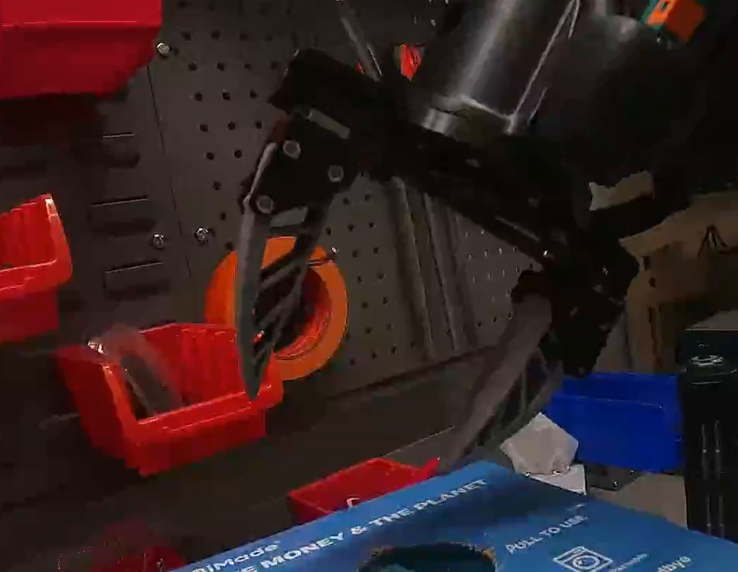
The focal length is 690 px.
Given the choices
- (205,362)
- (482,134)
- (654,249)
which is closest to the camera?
(482,134)

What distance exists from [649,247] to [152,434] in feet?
3.092

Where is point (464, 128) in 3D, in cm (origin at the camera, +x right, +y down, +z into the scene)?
(2.8, -4.8, 20.9)

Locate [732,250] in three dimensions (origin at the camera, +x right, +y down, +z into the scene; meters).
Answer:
(0.662, -0.079, 1.197)

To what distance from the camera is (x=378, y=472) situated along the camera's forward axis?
0.621m

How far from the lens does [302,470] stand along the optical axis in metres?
0.625

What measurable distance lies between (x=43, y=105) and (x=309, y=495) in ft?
1.234

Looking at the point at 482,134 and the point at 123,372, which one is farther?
the point at 123,372

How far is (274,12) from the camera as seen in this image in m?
0.641

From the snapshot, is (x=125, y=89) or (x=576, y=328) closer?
(x=576, y=328)

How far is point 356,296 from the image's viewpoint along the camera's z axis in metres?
0.674

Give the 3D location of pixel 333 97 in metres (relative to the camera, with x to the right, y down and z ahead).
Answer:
(-0.011, -0.058, 0.215)

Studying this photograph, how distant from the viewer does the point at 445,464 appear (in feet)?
0.841

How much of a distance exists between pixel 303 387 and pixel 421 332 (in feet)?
0.498

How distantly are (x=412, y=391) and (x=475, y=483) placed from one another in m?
0.389

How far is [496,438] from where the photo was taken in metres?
0.255

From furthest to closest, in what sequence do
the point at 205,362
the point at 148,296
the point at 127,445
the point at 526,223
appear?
the point at 148,296
the point at 205,362
the point at 127,445
the point at 526,223

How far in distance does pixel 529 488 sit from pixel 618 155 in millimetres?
176

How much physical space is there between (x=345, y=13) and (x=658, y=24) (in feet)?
1.460

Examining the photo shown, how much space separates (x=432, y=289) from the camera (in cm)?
72.0

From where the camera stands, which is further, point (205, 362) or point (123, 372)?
point (205, 362)

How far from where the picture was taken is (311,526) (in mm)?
303

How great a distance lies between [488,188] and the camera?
0.737ft
